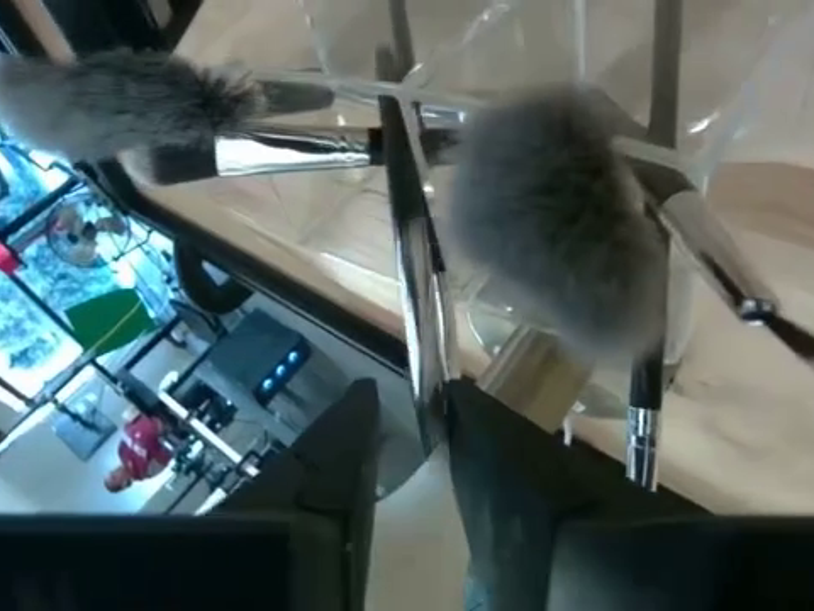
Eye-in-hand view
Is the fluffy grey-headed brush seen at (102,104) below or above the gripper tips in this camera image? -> Above.
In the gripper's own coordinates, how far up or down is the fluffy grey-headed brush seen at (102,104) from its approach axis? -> Up 5.7 cm.
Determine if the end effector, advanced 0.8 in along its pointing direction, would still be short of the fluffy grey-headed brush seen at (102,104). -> Yes.
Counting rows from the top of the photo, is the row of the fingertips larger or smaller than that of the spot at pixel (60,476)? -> Smaller.
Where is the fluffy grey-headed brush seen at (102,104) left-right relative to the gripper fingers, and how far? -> Left 7.3 cm.
